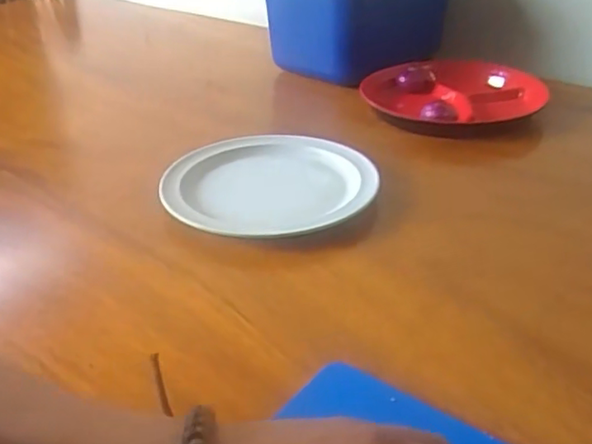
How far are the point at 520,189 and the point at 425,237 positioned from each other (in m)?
0.137

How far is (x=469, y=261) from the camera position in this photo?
541mm

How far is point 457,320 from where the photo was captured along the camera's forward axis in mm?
479

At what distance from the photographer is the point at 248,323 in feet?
1.546

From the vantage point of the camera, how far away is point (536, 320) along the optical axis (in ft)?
1.550

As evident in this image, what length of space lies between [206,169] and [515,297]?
0.352 meters

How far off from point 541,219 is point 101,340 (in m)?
0.405

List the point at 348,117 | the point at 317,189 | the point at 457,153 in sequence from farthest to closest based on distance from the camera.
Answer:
the point at 348,117
the point at 457,153
the point at 317,189

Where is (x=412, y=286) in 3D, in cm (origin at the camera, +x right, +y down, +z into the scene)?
(9.6, 5.3, 52.1)

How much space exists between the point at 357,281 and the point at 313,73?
54.5cm

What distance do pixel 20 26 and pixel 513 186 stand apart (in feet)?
3.893

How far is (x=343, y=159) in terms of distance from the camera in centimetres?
67.7

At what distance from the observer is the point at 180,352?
1.475 feet

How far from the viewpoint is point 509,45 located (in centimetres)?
94.9

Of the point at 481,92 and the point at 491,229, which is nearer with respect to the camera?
the point at 491,229

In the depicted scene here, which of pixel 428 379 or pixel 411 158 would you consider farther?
pixel 411 158

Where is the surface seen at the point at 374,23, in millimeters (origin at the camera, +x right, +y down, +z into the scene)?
(115, -292, 905)

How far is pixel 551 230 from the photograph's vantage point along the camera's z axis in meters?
0.575

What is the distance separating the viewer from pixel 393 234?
23.09 inches

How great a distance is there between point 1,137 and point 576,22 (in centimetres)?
81.4

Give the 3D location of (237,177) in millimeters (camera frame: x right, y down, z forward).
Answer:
(-64, -48, 682)

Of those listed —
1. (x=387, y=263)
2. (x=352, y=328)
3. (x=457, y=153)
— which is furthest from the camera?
(x=457, y=153)

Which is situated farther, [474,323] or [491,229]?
[491,229]
